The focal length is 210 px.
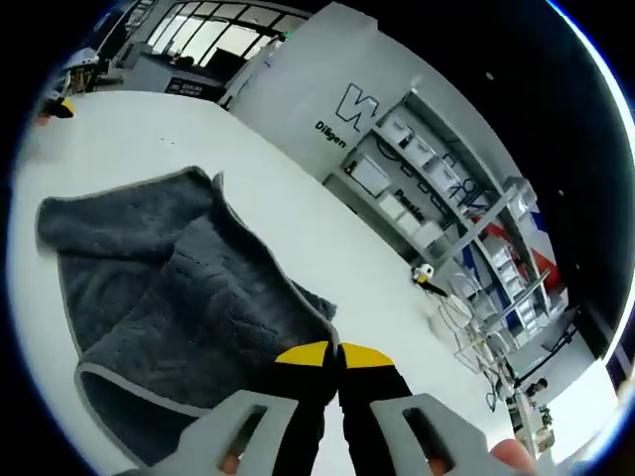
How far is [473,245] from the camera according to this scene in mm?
2489

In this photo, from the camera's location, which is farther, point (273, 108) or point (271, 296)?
point (273, 108)

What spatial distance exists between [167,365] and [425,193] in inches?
107.35

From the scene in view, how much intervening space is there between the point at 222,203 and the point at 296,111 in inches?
96.49

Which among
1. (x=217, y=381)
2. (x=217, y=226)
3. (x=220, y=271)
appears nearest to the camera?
(x=217, y=381)

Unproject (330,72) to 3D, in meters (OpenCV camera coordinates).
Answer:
(0.011, -2.099, 1.870)

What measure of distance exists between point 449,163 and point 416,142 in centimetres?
76.9

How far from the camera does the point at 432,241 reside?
7.261 ft

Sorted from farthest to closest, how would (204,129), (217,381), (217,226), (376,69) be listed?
(376,69)
(204,129)
(217,226)
(217,381)

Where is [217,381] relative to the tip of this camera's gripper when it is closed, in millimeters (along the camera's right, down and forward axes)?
(-112, 65, 13)

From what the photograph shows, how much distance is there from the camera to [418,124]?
2024mm

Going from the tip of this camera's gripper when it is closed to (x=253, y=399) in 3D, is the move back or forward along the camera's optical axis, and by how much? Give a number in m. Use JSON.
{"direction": "back", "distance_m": 0.066}

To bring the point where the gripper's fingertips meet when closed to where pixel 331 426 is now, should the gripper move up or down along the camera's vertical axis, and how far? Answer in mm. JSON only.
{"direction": "down", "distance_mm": 164}

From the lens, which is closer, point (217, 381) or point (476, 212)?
point (217, 381)

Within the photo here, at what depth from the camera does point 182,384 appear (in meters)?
0.12

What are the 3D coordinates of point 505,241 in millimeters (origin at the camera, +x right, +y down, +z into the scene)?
(2648, -98, 2357)

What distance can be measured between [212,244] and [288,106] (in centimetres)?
256.0

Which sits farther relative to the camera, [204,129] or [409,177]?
[409,177]

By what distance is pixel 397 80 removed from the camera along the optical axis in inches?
72.19

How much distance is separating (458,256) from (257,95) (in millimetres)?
3439

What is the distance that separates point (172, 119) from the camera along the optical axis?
1.348 feet

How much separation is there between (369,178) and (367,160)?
0.20 m

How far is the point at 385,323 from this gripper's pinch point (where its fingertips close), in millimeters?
359

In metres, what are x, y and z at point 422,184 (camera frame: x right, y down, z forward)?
(1.133, -0.775, 2.331)

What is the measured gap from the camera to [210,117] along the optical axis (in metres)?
0.62

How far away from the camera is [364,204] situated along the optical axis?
2.49m

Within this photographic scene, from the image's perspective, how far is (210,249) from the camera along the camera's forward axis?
0.778 feet
